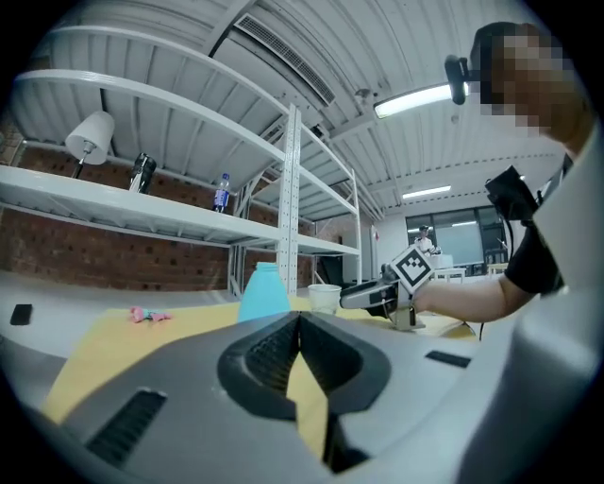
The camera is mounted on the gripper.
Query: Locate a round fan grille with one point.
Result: not in view
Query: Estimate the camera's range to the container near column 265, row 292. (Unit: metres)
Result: 0.16
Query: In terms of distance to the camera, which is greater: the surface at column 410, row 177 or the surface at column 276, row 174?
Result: surface at column 410, row 177
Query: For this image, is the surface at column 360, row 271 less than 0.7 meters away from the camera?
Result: no
